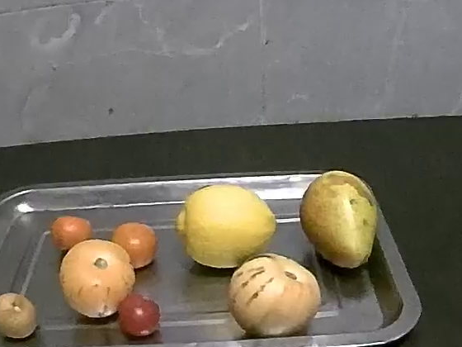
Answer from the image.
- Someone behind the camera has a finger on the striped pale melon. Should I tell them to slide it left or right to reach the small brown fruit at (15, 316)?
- Left
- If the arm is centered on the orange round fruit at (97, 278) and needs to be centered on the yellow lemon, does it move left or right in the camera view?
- Right
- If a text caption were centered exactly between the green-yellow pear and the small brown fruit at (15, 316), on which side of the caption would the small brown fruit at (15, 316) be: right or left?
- Left
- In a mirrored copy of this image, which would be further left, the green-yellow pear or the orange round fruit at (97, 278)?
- The green-yellow pear
